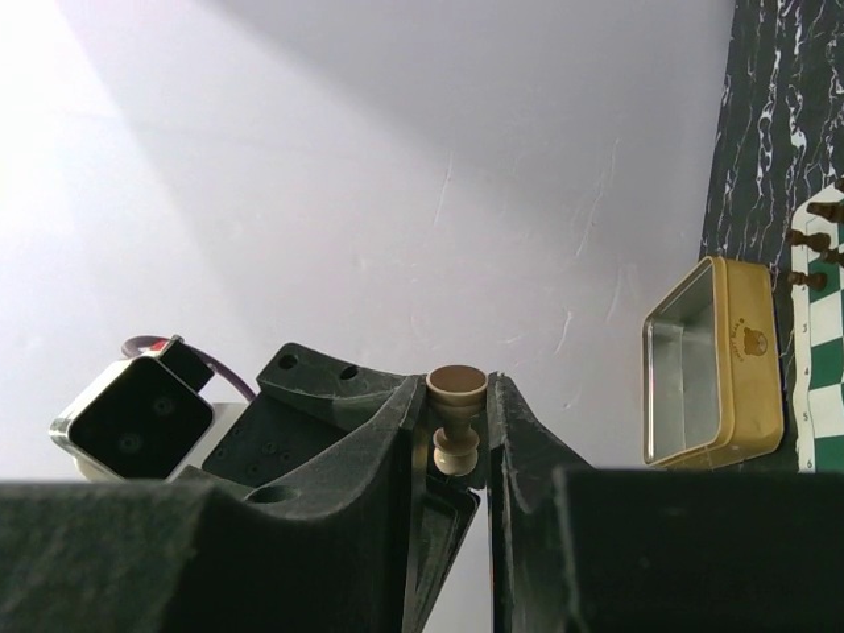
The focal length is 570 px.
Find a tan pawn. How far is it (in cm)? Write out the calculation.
Pixel: (456, 381)
Edge pixels: (456, 365), (456, 475)
Apparent span = 475 − 365 = 110 px
True span ≈ 3.0 cm
Depth = focal length × true span ÷ apparent span = 570 × 3.0 ÷ 110 = 15.5 cm
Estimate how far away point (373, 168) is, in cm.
71.8
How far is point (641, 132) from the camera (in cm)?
74.3
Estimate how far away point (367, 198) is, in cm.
71.8
